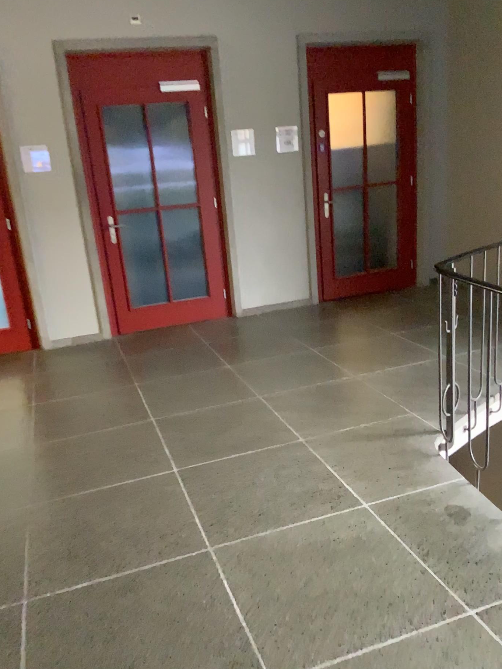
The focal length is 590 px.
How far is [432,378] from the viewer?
12.5 feet

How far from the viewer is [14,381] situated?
14.3 feet

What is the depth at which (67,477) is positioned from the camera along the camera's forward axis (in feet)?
9.56

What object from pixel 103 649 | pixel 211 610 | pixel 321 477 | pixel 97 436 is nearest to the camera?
pixel 103 649

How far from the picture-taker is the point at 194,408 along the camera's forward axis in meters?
3.62

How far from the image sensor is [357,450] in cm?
296

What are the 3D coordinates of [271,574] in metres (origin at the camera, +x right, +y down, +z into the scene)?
(0.08, 0.87, 2.13)

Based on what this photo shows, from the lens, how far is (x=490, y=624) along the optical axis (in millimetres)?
1828

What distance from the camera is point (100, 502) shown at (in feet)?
8.78

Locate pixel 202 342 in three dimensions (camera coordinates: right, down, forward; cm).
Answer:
(-40, 7, 491)

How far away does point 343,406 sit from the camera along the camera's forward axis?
137 inches

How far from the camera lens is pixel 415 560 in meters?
2.14

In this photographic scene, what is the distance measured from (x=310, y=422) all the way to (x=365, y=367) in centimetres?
93

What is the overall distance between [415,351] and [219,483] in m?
2.15

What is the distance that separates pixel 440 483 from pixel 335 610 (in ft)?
2.97

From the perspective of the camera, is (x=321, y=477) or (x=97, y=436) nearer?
(x=321, y=477)

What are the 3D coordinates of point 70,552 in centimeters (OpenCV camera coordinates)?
(-72, 86, 234)

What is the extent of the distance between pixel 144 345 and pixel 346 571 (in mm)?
3199

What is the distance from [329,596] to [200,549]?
55cm

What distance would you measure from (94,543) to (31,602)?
343 millimetres

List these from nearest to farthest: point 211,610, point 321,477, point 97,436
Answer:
point 211,610
point 321,477
point 97,436

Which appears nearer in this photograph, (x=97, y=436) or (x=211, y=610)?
(x=211, y=610)
